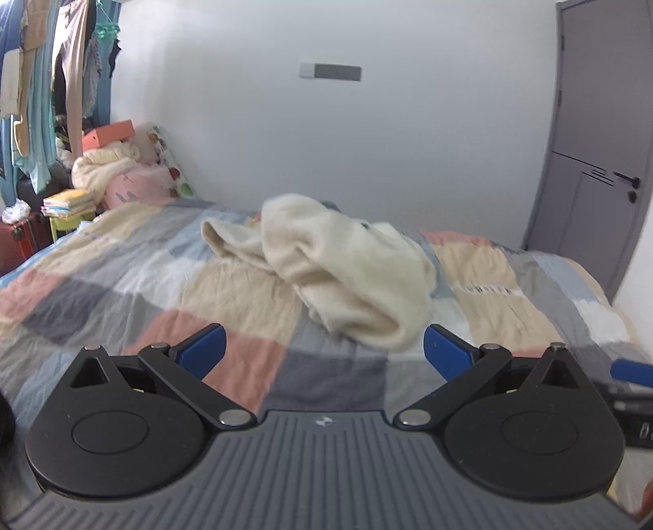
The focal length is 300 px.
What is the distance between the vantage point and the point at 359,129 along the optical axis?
5.380 ft

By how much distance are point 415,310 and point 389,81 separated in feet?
4.835

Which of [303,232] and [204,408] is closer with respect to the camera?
[204,408]

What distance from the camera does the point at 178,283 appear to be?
58.0 cm

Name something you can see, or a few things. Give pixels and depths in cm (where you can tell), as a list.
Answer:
- grey door (592, 171)
- plain white wall (367, 143): 166.8 cm
- bed (135, 285): 54.4 cm
- cream fleece garment (347, 277): 47.7 cm

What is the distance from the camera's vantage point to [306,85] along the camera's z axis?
155.5 cm

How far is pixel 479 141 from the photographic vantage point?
1566 millimetres

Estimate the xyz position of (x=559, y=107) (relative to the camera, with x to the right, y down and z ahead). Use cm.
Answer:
(144.8, -92.0, 131.8)

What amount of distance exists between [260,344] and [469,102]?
1713mm

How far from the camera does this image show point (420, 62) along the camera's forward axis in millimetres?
1417

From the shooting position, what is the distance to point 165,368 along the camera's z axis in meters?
0.078

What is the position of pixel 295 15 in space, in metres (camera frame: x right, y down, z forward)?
(-0.181, -1.384, 1.360)

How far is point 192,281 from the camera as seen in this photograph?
1.960 ft

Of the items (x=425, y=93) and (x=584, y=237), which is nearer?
(x=584, y=237)

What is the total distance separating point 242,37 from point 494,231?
200.6 centimetres

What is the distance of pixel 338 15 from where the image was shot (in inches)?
52.87

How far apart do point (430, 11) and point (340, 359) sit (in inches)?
72.47

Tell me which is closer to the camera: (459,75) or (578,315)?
(578,315)
